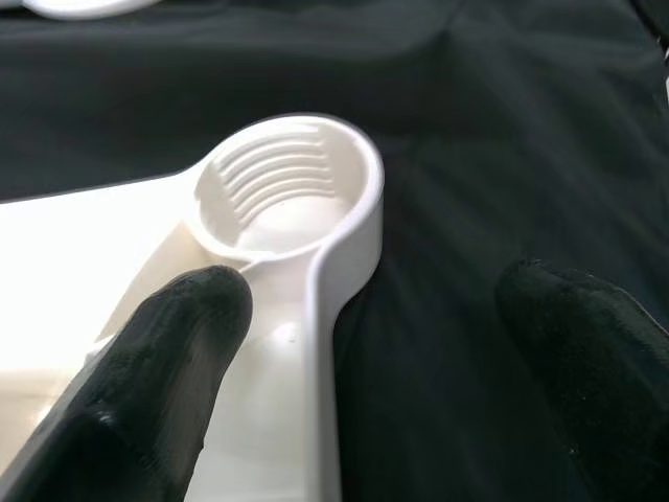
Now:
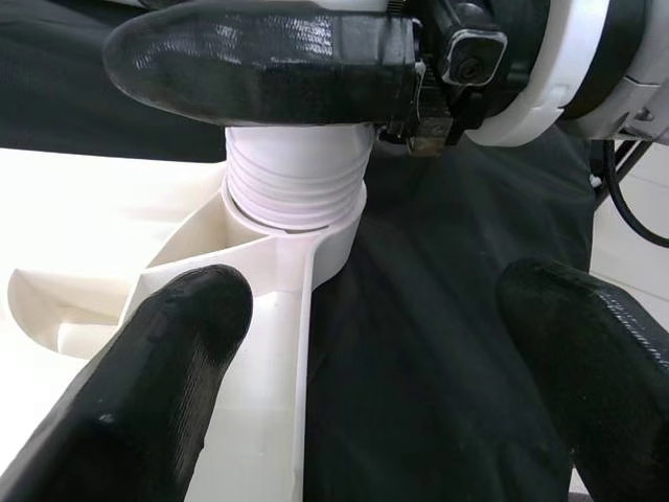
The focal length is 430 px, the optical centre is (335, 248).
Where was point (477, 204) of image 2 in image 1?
[505, 97]
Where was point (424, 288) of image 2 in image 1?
[453, 210]
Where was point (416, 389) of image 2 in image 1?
[459, 333]
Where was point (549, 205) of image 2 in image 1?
[601, 76]
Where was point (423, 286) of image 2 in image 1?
[452, 207]
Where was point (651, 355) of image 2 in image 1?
on the gripper
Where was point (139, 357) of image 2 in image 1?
on the gripper
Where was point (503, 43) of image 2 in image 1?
out of view
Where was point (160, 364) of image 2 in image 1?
on the gripper
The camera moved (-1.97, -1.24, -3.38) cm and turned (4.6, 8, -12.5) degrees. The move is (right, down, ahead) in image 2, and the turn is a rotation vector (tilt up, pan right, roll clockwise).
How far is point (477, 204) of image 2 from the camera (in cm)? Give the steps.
In image 1: (505, 97)
Lens distortion: small
With the camera's turn undone = (505, 97) rotated by (-4.6, -8, 12.5) degrees = (459, 172)
Shift in y = 172 - 204 = -32 px
Pixels from centre = 172 - 248 = -76 px
Depth = (focal length · move down - pixels from centre · move ahead) / shift = (430 · (-1.24) - (-76) · (-3.38)) / (-32) = (-533.2 - 256.88) / (-32) = -790.08 / (-32) = 24.7 cm
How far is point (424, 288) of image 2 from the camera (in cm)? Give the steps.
In image 1: (453, 210)
Lens distortion: small
With the camera's turn undone = (453, 210) rotated by (-4.6, -8, 12.5) degrees = (392, 264)
Shift in x = 392 - 424 = -32 px
Pixels from centre = 392 - 335 = 57 px
Depth = (focal length · move right - pixels from centre · move ahead) / shift = (430 · (-1.97) - 57 · (-3.38)) / (-32) = (-847.1 - (-192.66)) / (-32) = -654.44 / (-32) = 20.5 cm
